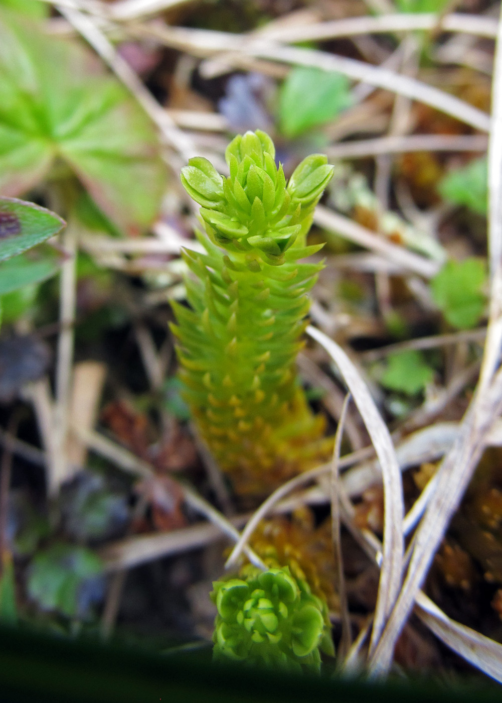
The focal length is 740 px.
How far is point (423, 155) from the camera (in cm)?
13.4
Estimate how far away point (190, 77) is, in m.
0.137
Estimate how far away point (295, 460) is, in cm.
9.8
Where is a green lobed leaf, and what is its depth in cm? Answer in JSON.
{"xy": [311, 99], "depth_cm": 12.8}
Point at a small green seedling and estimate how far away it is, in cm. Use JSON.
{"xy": [270, 621], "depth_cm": 7.5}
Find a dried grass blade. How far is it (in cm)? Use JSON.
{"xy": [388, 483], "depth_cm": 8.6}
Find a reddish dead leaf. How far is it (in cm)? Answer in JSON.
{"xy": [163, 501], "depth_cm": 10.2}
